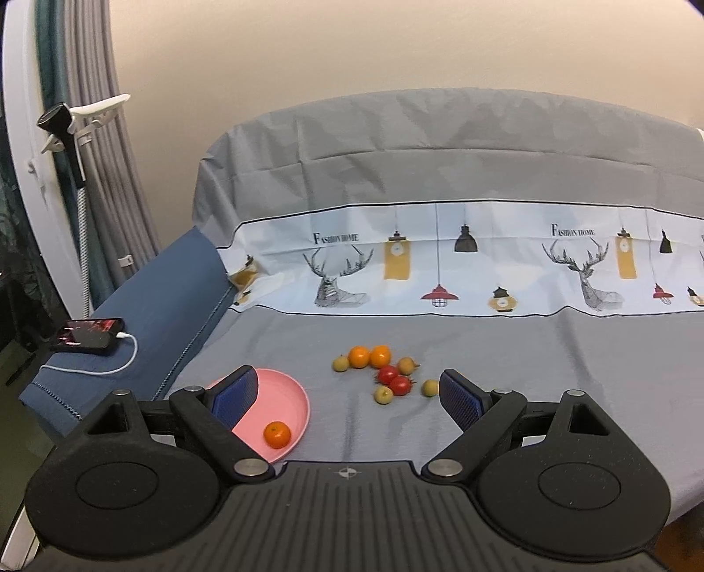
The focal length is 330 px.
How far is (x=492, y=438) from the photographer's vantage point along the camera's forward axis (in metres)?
0.066

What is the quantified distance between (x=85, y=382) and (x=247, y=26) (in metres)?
0.984

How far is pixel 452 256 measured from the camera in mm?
754

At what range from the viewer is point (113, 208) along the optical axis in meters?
0.862

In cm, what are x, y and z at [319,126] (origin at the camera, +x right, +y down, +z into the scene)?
(-7.1, -40.5, 71.2)

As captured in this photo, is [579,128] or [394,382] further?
[579,128]

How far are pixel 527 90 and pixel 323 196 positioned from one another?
60.6 centimetres

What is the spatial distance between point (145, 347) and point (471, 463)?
1.833 feet

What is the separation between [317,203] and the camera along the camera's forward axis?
2.532ft

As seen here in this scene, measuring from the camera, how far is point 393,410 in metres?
0.467

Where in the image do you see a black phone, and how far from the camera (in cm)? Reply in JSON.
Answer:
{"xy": [88, 337], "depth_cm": 40.8}

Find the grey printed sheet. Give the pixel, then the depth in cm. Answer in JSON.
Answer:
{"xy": [550, 361], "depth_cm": 48.1}

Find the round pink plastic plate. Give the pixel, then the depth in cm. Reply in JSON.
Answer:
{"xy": [286, 396], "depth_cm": 50.1}

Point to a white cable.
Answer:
[135, 351]

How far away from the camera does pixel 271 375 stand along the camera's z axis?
52.8 centimetres

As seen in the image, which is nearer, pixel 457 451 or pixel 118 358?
pixel 457 451

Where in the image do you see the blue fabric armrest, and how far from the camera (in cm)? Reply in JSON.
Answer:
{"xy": [154, 307], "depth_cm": 53.7}

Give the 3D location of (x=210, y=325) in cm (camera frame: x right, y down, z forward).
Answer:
(-30.7, 6.6, 68.0)

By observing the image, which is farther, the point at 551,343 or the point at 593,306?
the point at 593,306

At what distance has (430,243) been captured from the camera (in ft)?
2.517

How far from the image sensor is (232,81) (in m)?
0.791

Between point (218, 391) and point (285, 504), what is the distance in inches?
2.57
